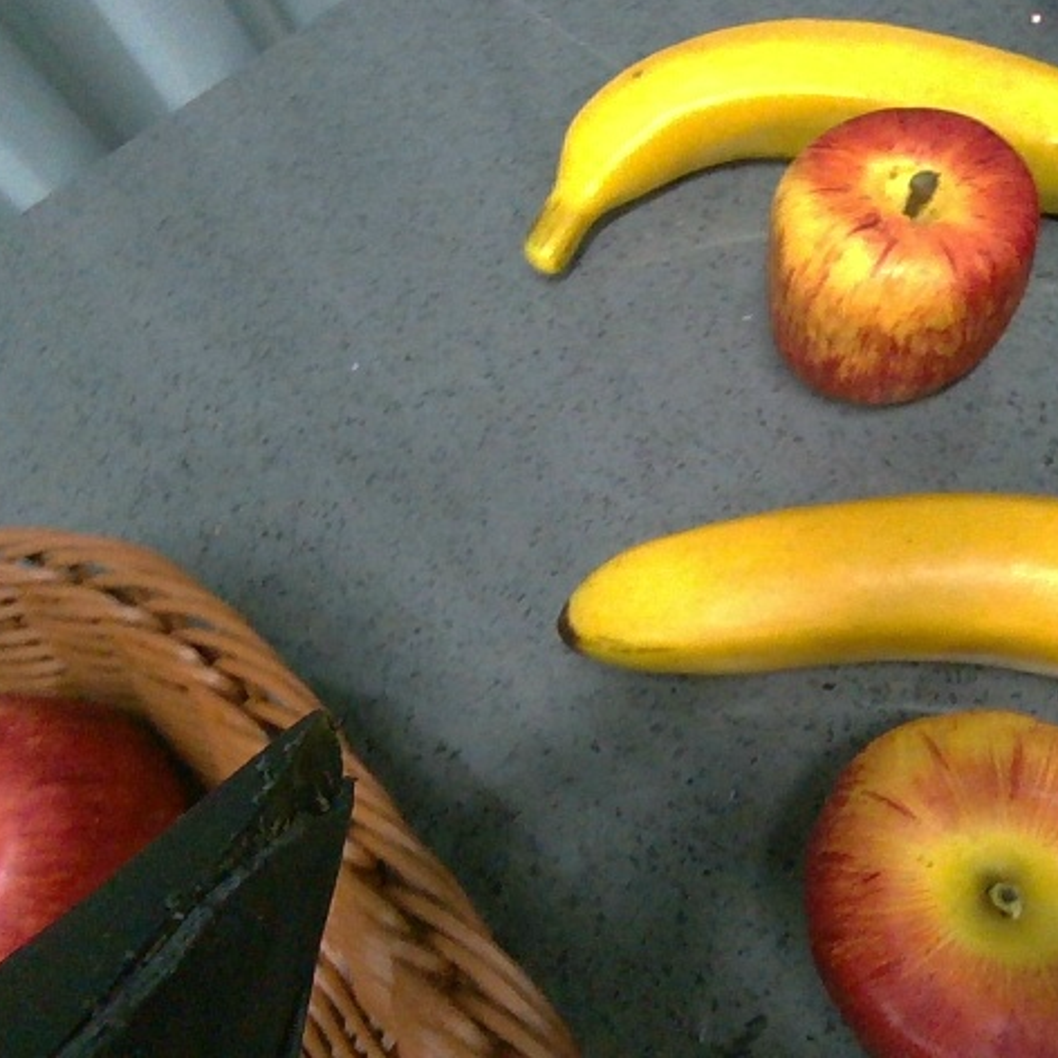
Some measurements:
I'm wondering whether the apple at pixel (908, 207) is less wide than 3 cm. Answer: No
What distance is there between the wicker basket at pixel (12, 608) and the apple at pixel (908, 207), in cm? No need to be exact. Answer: 24 cm
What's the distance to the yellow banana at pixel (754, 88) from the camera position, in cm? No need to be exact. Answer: 29 cm
